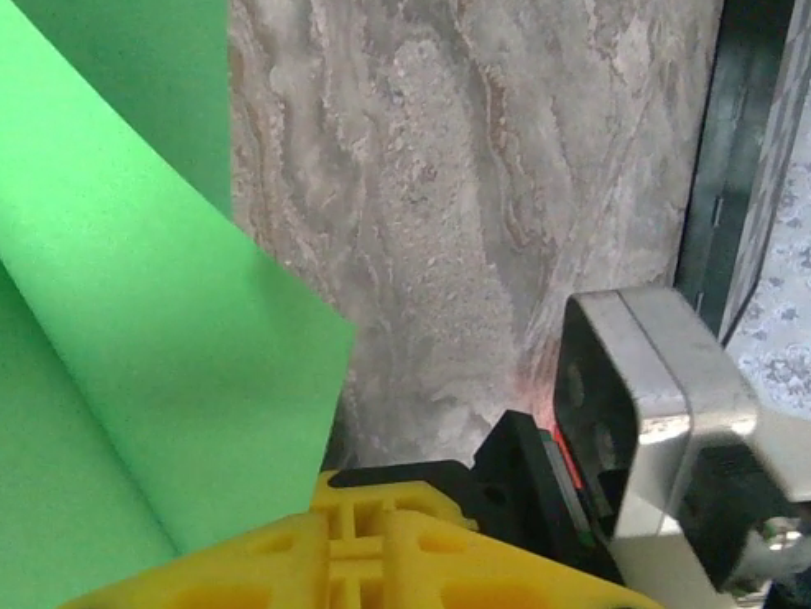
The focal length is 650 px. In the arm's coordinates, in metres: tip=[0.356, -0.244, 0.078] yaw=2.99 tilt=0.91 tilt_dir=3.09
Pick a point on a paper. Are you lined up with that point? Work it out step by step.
Paper: pixel (7, 320)
Spot straight below the gripper: (108, 412)
Gap right in the image ≈ -0.015 m
Gap up in the image ≈ 0.025 m
Image right, in the arm's axes = (cos(yaw), sin(yaw)) = (cos(2.99), sin(2.99)) = (-0.989, 0.151)
Image up, in the arm's axes = (-sin(yaw), cos(yaw)) = (-0.151, -0.989)
Move = gap right × image right + gap up × image up = -0.015 × (-0.989, 0.151) + 0.025 × (-0.151, -0.989) = (0.011, -0.027) m
New position = tip + move = (0.356, -0.244) + (0.011, -0.027) = (0.367, -0.271) m
Length of the move = √(0.011² + (-0.027)²) = 0.029 m
Lined up (within 0.02 m)? 0.029 ≥ 0.02, so no
